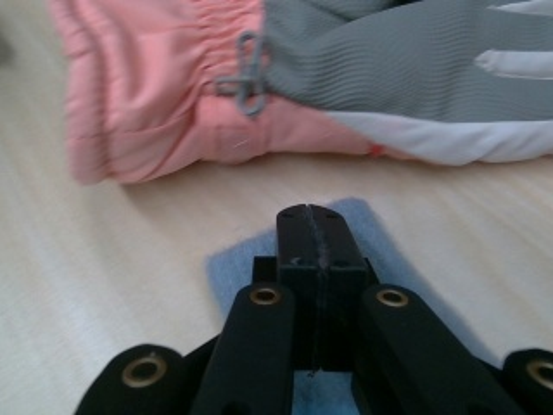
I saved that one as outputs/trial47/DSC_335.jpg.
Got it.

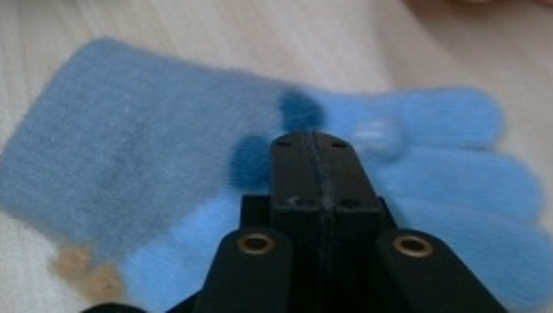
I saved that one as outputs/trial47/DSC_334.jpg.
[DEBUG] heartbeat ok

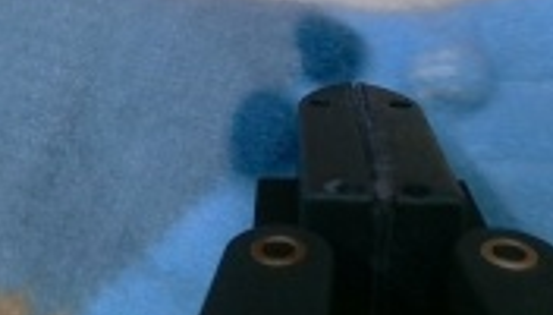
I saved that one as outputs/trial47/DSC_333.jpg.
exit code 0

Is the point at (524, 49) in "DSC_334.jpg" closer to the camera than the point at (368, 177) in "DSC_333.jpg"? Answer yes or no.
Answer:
no
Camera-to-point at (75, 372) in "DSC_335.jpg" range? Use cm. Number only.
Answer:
11.4
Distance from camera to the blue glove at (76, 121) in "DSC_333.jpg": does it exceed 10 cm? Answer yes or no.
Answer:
yes
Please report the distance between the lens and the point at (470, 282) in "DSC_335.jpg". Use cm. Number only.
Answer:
11.9
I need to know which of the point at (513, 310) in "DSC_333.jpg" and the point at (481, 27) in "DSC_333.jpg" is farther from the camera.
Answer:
point at (481, 27) in "DSC_333.jpg"
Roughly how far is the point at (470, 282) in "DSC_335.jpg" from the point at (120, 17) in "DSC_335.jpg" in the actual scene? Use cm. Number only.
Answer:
13.2
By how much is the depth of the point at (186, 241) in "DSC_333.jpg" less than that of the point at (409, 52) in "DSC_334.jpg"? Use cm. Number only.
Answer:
2.1
